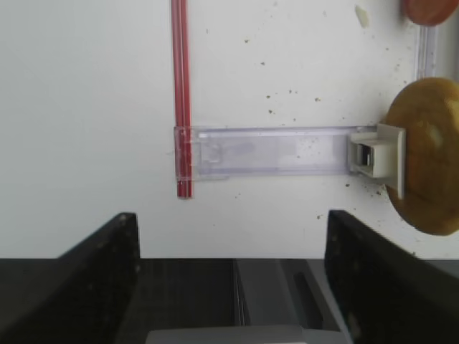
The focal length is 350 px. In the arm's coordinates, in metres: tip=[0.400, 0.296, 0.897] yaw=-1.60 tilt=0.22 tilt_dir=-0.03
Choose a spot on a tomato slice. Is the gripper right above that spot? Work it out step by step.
Tomato slice: pixel (424, 12)
Going straight down, the gripper lands at: (229, 165)
Gap right in the picture ≈ 0.111 m
Gap up in the picture ≈ 0.095 m
Picture right, in the arm's axes = (cos(yaw), sin(yaw)) = (cos(-1.60), sin(-1.60)) = (-0.029, -1.000)
Picture up, in the arm's axes = (-sin(yaw), cos(yaw)) = (1.000, -0.029)
Move = gap right × picture right + gap up × picture up = 0.111 × (-0.029, -1.000) + 0.095 × (1.000, -0.029) = (0.092, -0.114) m
New position = tip + move = (0.400, 0.296) + (0.092, -0.114) = (0.492, 0.182) m
Distance to move = √(0.092² + (-0.114)²) = 0.146 m
Lined up (within 0.02 m)? 0.146 ≥ 0.02, so no
